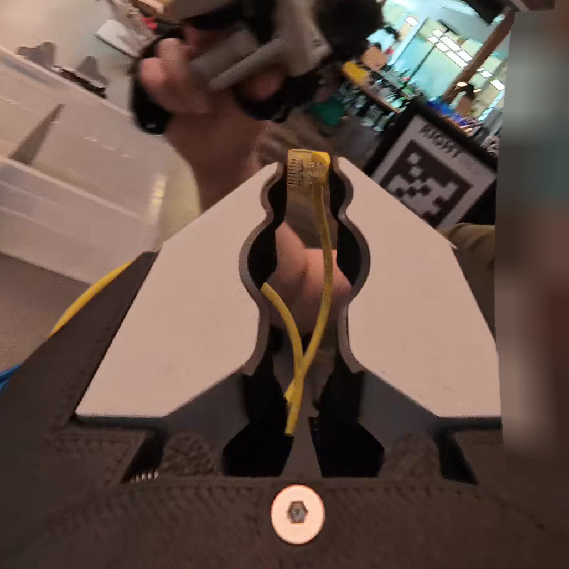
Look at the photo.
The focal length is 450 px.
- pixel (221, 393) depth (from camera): 7 centimetres
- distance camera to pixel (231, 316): 8 centimetres
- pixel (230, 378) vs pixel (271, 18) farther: pixel (271, 18)
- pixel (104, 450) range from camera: 7 centimetres
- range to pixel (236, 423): 8 centimetres
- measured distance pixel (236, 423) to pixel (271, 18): 23 centimetres
